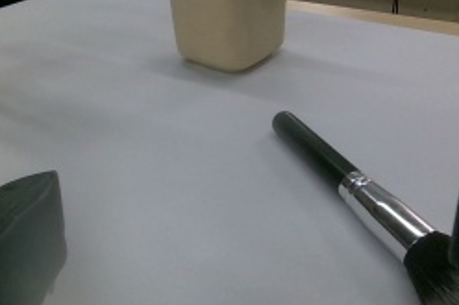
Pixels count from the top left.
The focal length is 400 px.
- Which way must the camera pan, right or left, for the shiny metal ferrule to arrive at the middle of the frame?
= right
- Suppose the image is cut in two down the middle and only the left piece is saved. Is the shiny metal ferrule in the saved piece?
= no
